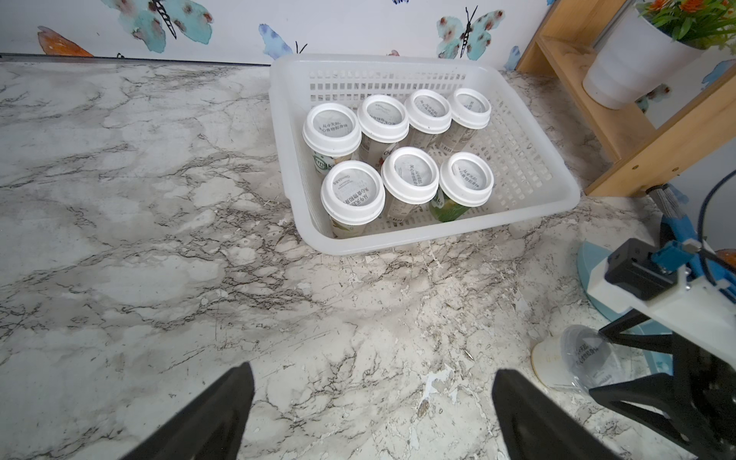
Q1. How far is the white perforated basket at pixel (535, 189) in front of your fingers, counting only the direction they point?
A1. 26.6 centimetres.

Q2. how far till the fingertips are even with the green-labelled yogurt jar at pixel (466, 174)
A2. 25.6 centimetres.

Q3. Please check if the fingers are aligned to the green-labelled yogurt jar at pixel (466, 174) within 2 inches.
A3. Nope.

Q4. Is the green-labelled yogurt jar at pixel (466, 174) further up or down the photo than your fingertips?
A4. Up.

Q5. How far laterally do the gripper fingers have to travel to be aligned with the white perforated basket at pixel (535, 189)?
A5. Right by 21.7 centimetres.

